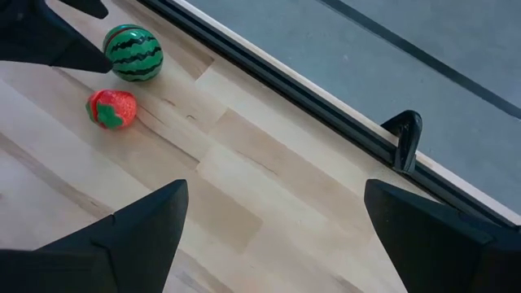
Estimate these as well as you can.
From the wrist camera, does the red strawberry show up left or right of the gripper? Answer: left
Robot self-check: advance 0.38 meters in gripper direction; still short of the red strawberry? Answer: no
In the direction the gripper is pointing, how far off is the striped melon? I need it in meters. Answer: about 0.204 meters
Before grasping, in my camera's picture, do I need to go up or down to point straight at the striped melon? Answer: up
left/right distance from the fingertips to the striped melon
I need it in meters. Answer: left by 0.147 meters
